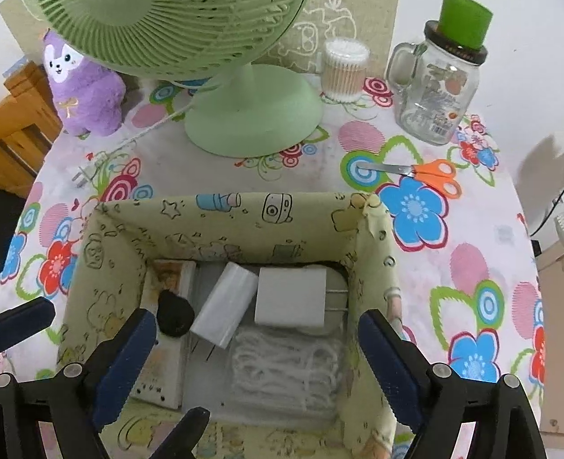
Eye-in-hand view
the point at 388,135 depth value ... 30.5 cm
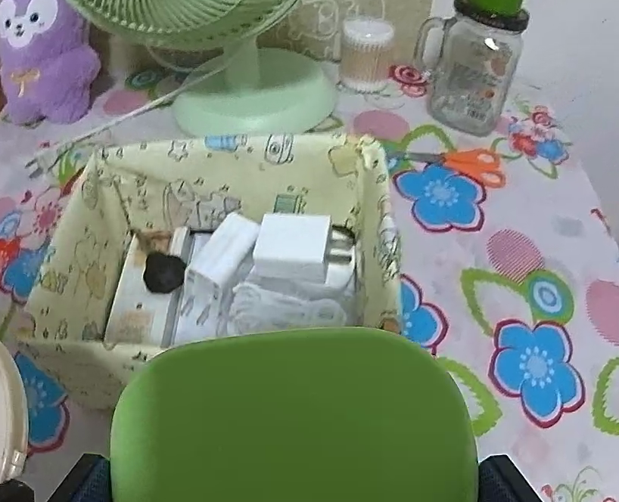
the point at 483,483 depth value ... 9.9 cm
